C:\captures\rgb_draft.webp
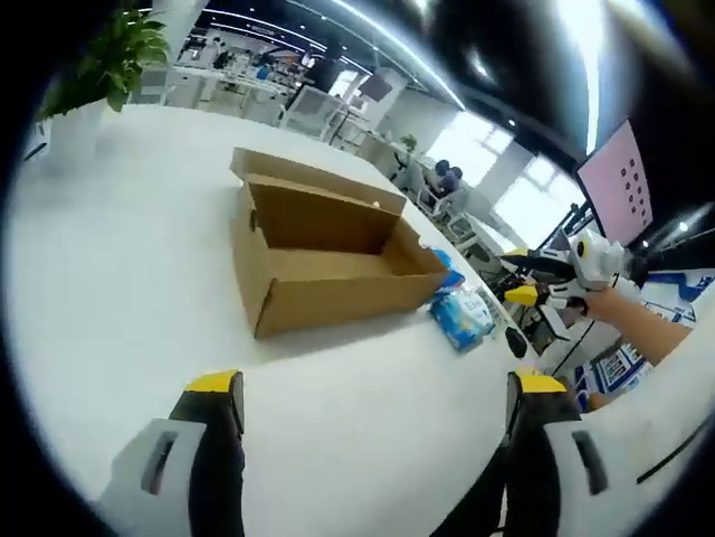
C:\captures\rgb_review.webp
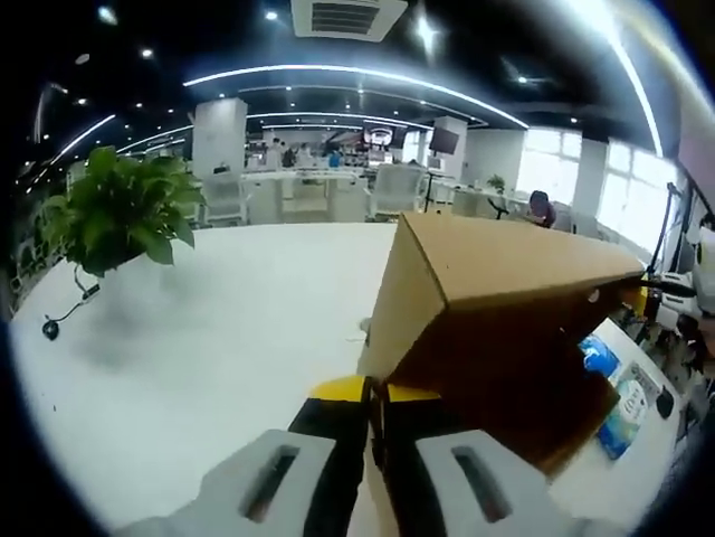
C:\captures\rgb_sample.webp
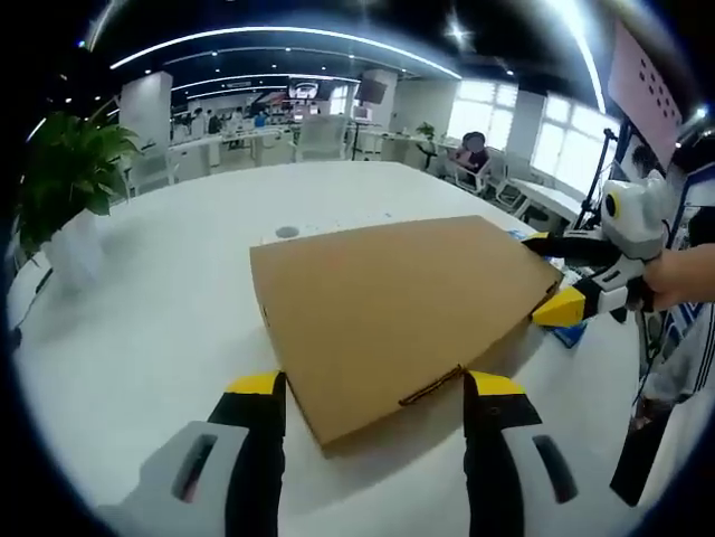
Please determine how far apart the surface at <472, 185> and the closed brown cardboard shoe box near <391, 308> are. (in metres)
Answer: About 3.067 m.
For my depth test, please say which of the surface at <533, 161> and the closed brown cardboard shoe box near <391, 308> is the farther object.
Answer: The surface at <533, 161> is deeper.
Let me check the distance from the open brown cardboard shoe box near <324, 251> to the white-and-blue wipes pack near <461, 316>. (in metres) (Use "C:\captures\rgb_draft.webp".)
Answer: Around 0.256 m.
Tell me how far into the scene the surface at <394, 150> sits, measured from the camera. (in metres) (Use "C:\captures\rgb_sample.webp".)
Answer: That's 3.855 m.
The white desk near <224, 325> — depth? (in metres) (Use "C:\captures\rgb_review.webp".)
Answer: 0.335 m from the camera.
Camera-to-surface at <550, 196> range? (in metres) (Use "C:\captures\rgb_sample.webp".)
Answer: About 1.609 m.
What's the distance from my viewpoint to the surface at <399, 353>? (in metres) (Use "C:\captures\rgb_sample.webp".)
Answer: It's about 0.119 m away.
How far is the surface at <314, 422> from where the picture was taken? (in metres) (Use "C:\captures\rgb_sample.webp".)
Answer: Looks like 0.086 m.
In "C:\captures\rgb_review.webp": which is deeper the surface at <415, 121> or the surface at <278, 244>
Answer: That's the surface at <415, 121>.
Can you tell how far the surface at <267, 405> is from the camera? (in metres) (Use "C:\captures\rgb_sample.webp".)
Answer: Maybe 0.075 m.
